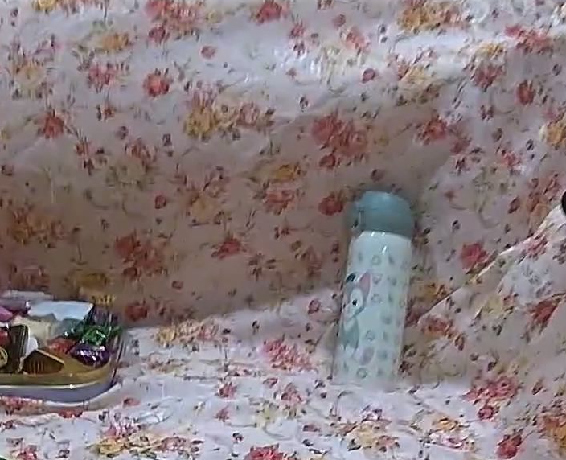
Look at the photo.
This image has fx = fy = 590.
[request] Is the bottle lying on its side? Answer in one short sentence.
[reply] No, it is standing upright.
[request] How far is the surface at (267,300) from me, looking through this camera? (Unit: millimeters)
[reply] 665 mm
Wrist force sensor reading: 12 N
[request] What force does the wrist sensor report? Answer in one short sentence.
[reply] The wrist sensor reports a force of 12 N.
[request] Check whether the distance from the camera to the pale green bottle at pixel (373,293) is below 350 mm. Yes or no?
[reply] No
[request] What distance is the surface at (457,375) from the camera at? (Unit: millimeters)
[reply] 554 mm
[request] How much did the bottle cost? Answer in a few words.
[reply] Can't tell from the photo.
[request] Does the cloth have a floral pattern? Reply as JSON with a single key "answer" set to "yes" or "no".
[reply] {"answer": "yes"}
